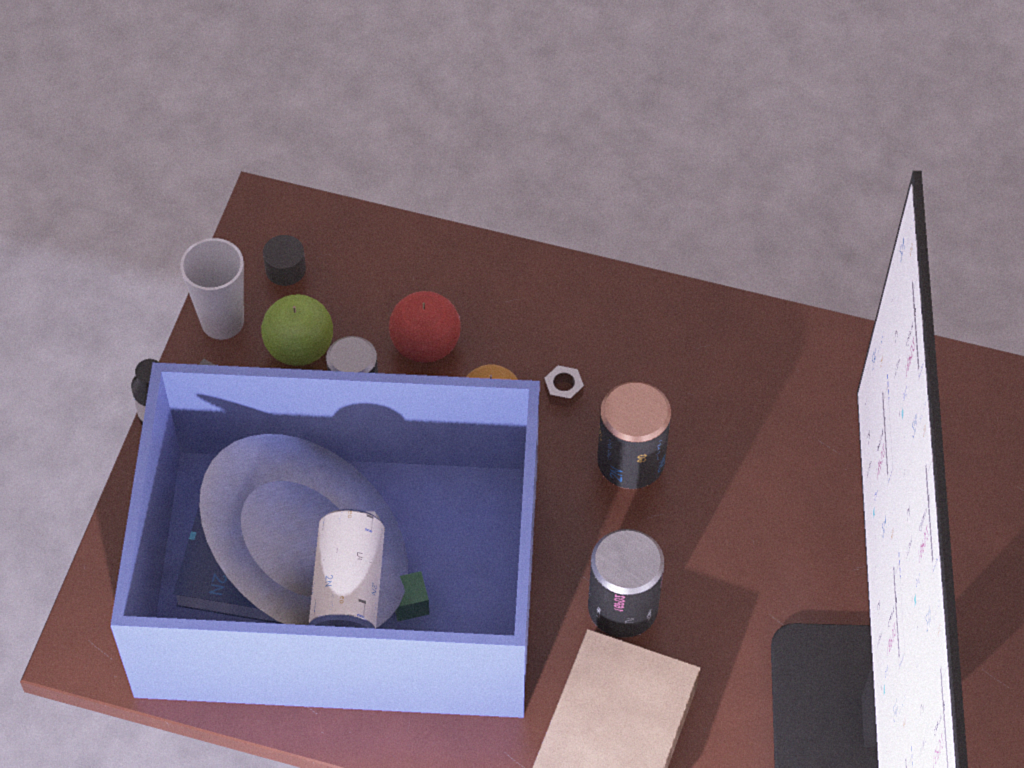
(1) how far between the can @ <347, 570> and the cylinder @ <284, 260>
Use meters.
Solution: 0.48
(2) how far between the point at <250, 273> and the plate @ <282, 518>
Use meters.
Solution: 0.39
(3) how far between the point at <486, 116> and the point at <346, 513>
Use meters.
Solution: 1.40
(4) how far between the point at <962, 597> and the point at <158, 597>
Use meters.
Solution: 0.85
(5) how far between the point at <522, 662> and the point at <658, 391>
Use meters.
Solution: 0.36
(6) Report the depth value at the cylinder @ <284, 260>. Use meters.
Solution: 2.62
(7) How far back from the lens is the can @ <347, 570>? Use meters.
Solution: 2.27
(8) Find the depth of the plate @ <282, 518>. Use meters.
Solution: 2.37
